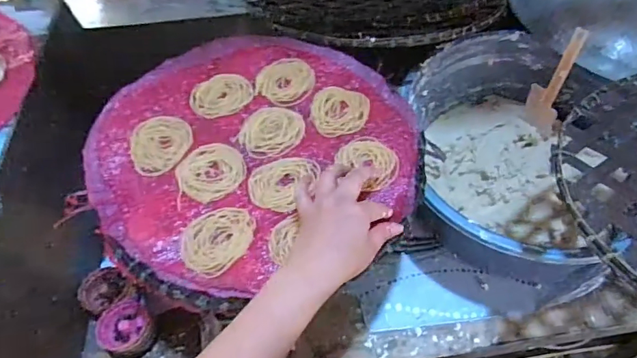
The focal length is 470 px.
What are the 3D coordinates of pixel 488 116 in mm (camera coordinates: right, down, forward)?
(313, -115, 813)

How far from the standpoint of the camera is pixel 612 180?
0.405 metres

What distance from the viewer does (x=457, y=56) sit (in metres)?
0.743

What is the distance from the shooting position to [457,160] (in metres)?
0.773

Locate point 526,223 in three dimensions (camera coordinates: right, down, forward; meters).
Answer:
(0.326, 0.069, 0.684)

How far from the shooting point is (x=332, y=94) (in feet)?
1.954

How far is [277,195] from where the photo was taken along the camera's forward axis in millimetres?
530

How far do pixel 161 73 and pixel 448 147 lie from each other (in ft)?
1.483

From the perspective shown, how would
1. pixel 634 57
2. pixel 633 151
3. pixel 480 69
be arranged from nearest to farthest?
pixel 633 151
pixel 634 57
pixel 480 69

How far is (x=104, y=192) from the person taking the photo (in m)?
0.548

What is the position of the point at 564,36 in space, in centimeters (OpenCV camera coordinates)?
(37.6, -21.8, 65.4)

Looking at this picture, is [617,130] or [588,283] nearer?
[617,130]

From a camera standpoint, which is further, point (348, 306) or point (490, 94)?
point (490, 94)

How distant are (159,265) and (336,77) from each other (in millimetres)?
307

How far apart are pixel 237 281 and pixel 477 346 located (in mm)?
362

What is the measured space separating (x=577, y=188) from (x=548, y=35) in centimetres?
37.9

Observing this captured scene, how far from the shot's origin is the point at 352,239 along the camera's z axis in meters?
0.420

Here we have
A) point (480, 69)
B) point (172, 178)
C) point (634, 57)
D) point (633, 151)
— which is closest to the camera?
point (633, 151)

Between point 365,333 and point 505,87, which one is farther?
point 505,87

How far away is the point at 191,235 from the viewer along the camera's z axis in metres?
0.513

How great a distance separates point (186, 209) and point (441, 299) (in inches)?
15.08

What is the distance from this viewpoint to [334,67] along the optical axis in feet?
2.053

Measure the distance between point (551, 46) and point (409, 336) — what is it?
0.495 meters
